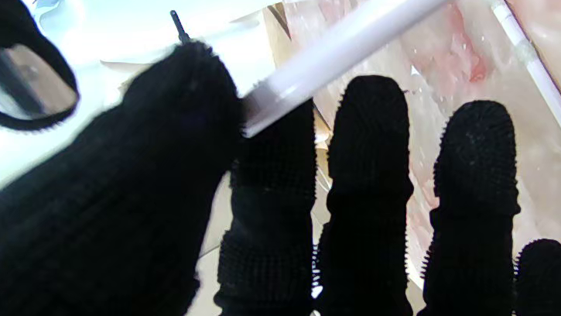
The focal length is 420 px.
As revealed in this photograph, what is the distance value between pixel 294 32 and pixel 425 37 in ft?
1.655

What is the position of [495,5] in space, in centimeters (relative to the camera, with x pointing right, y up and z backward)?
(12.4, 8.7, -24.0)

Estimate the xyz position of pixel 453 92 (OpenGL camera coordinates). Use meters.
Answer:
(0.133, 0.050, -0.319)

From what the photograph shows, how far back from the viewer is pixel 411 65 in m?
0.375

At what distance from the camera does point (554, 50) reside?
0.682 ft

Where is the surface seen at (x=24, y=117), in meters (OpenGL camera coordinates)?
(-0.046, 0.007, -0.085)

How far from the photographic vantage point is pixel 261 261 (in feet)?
0.344

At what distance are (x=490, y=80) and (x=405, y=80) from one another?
12.9 centimetres

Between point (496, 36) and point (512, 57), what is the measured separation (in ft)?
0.060

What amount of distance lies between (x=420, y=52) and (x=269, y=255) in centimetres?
29.4

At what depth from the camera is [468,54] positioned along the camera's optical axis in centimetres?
28.5

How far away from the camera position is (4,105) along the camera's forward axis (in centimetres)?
8.3

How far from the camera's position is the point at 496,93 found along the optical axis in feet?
0.872

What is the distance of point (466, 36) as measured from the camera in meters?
0.281

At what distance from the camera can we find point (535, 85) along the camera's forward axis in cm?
22.8

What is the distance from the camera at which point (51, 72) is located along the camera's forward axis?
0.290ft
